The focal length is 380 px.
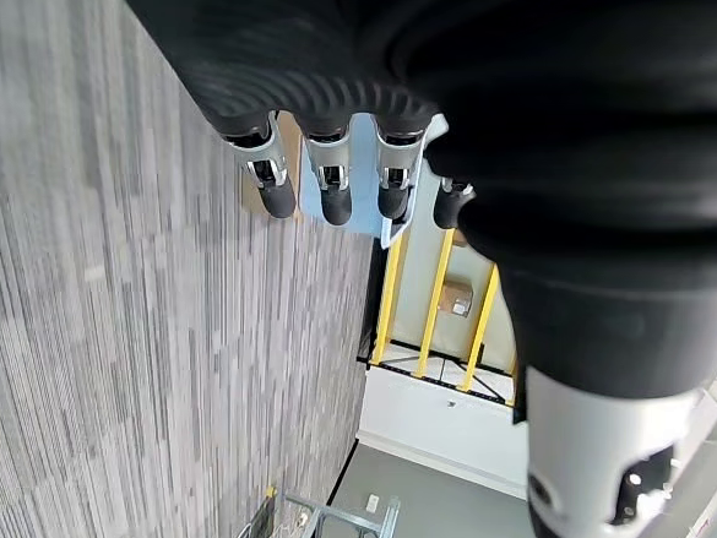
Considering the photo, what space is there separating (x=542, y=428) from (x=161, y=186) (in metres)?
0.836

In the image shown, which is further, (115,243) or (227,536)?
(227,536)

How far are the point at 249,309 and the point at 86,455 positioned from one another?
55.7 centimetres

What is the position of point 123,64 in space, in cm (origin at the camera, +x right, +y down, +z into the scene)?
(-37.6, -32.6, 63.7)

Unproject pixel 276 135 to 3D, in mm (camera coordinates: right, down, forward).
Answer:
(-29, -48, 141)

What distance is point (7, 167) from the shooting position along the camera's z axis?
0.509 m

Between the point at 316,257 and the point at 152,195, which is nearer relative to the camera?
the point at 152,195

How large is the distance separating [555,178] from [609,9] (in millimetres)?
18

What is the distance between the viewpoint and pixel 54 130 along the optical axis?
55.6cm

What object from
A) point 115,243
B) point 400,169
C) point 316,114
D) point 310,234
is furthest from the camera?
point 310,234

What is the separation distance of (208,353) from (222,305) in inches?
5.24

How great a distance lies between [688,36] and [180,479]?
1.237 metres

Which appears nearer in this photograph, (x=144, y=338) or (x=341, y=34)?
(x=341, y=34)

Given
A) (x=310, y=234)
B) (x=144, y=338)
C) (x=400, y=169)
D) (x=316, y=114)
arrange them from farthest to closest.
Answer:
(x=310, y=234), (x=144, y=338), (x=400, y=169), (x=316, y=114)

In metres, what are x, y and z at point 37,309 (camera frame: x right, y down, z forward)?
(-0.484, 0.062, 0.577)

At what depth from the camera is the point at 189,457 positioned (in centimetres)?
102.0

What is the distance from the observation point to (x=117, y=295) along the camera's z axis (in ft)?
2.343

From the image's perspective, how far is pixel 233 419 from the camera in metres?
1.209

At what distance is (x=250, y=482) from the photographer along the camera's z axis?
4.636 ft

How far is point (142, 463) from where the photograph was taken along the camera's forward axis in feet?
2.821

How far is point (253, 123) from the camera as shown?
0.368 ft

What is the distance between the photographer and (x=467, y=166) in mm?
62

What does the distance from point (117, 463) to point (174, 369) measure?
8.66 inches
